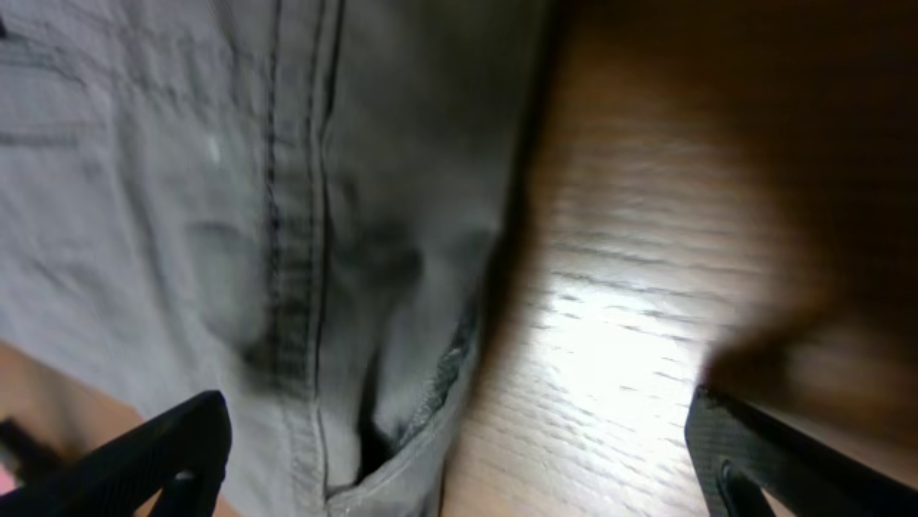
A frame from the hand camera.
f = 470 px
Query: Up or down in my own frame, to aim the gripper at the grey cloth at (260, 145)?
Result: You'd move up.
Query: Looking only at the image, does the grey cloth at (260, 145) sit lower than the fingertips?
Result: No.
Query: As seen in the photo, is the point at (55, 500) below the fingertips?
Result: Yes.
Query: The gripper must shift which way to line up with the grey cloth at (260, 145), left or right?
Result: Left, no doubt.
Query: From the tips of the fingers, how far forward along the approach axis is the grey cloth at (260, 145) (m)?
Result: Roughly 0.067 meters ahead of the tips.
